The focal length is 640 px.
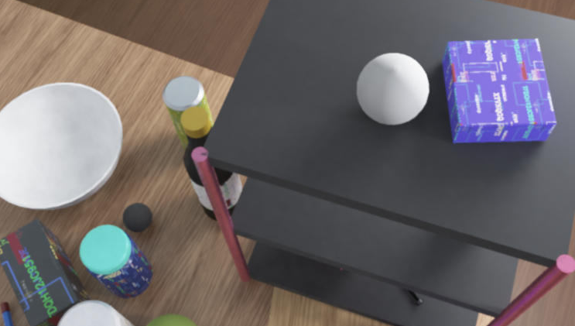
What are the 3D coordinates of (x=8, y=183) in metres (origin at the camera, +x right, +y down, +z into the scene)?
(-0.386, 0.029, 0.890)

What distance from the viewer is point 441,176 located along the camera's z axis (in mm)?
511

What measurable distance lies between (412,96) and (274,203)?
0.247 metres

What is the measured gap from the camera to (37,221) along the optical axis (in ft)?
2.685

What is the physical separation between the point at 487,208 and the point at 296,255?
0.382 m

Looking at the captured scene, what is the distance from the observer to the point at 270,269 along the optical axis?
2.738 ft

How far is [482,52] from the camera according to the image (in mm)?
528

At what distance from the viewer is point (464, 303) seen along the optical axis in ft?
2.093

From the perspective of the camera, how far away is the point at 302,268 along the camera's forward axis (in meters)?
0.833

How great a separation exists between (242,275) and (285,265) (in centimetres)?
5.8

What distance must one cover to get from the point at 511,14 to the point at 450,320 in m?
0.393

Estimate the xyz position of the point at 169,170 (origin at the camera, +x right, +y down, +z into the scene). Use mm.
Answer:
(-170, 11, 924)

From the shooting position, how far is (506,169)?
511 mm

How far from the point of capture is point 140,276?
2.642 ft

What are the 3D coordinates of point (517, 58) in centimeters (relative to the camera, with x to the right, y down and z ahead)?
(18.7, -8.5, 52.4)

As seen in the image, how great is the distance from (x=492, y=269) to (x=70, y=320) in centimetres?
46.1

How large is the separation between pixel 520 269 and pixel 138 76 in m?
0.954

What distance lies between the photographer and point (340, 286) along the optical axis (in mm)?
820
